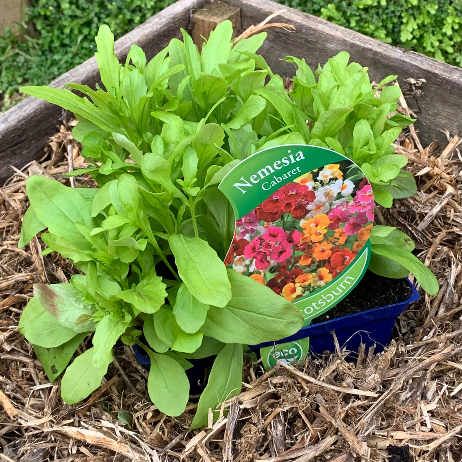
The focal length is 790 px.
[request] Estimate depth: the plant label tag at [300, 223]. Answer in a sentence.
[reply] The range from the camera to the plant label tag at [300, 223] is 42.1 centimeters.
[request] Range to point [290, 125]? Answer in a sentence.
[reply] From the viewpoint of this photo, point [290, 125] is 42.4 centimeters away.
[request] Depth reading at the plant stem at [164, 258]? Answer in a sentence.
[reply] The picture puts the plant stem at [164, 258] at a depth of 42.3 centimeters.
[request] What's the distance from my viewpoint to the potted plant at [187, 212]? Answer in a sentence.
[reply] The z-distance from the camera to the potted plant at [187, 212] is 45.3 centimeters.
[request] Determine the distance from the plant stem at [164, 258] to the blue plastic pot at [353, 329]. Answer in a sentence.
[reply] A string stretched from the plant stem at [164, 258] to the blue plastic pot at [353, 329] would measure 12.1 centimeters.
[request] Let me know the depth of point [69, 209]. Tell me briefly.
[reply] Point [69, 209] appears at a camera distance of 43.9 centimeters.
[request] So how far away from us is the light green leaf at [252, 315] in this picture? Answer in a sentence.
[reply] The distance between the camera and the light green leaf at [252, 315] comes out to 40.6 centimeters.
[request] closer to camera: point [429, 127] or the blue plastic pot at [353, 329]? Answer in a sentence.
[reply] For point [429, 127] versus the blue plastic pot at [353, 329], closer to the camera is the blue plastic pot at [353, 329].
